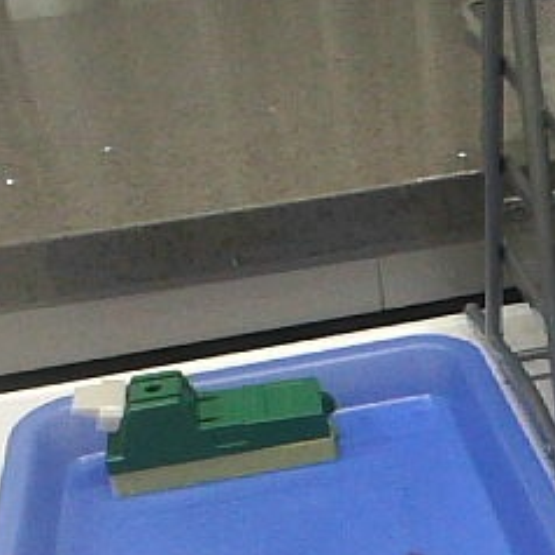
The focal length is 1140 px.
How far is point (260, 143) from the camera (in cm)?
76.8
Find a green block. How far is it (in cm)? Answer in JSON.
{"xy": [183, 434], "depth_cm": 57.9}
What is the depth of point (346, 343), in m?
0.65
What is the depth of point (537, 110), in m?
0.47
